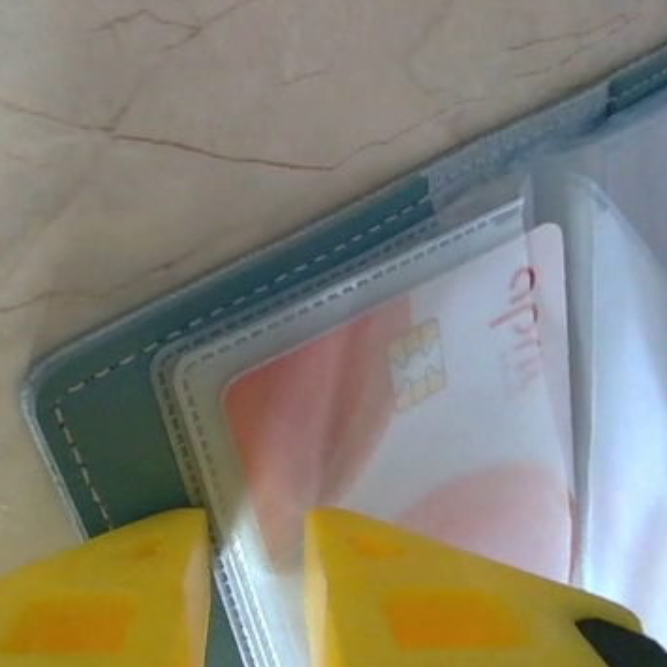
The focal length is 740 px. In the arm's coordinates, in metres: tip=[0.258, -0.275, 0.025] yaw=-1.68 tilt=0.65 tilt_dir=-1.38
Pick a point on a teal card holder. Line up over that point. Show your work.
Teal card holder: at (109, 444)
Where the gripper would land: (247, 540)
Offset right in the picture: about -0.016 m
Offset up in the picture: about 0.017 m
Picture right, in the arm's axes = (cos(yaw), sin(yaw)) = (cos(-1.68), sin(-1.68)) = (-0.109, -0.994)
Picture up, in the arm's axes = (-sin(yaw), cos(yaw)) = (0.994, -0.109)
Move = offset right * picture right + offset up * picture up = -0.016 * (-0.109, -0.994) + 0.017 * (0.994, -0.109) = (0.019, 0.014) m
Target = tip + move = (0.258, -0.275) + (0.019, 0.014) = (0.277, -0.261) m
Distance to move = sqrt(0.019^2 + 0.014^2) = 0.024 m
Lined up to begin with (within 0.02 m)? 0.024 >= 0.02, so no
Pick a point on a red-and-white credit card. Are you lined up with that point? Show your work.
Red-and-white credit card: at (410, 416)
Where the gripper would land: (247, 540)
Offset right in the picture: about 0.028 m
Offset up in the picture: about 0.009 m
Picture right, in the arm's axes = (cos(yaw), sin(yaw)) = (cos(-1.68), sin(-1.68)) = (-0.109, -0.994)
Picture up, in the arm's axes = (-sin(yaw), cos(yaw)) = (0.994, -0.109)
Move = offset right * picture right + offset up * picture up = 0.028 * (-0.109, -0.994) + 0.009 * (0.994, -0.109) = (0.006, -0.029) m
Target = tip + move = (0.258, -0.275) + (0.006, -0.029) = (0.264, -0.304) m
Distance to move = sqrt(0.006^2 + (-0.029)^2) = 0.030 m
Lined up (within 0.02 m)? 0.030 >= 0.02, so no
